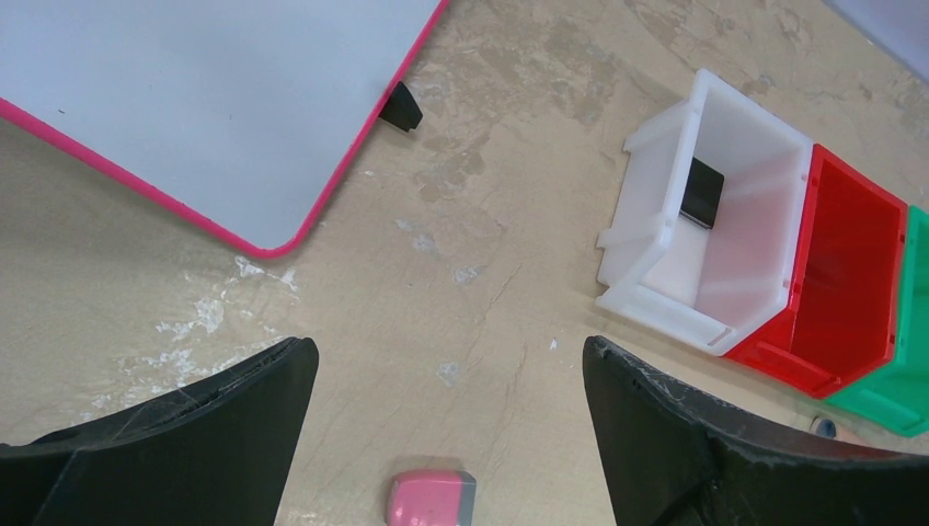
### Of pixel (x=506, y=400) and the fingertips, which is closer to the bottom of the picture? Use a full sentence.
Pixel (x=506, y=400) is closer to the bottom edge than the fingertips.

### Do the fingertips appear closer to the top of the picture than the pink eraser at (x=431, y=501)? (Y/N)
Y.

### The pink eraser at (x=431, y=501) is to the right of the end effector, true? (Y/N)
N

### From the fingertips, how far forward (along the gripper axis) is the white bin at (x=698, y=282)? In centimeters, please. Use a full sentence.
The along-axis distance from the fingertips to the white bin at (x=698, y=282) works out to 18.7 centimeters.

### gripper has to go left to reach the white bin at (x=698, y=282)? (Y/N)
N

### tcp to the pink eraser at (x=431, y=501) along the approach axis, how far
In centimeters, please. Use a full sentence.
The approach-axis offset between the TCP and the pink eraser at (x=431, y=501) is 0.8 centimeters.

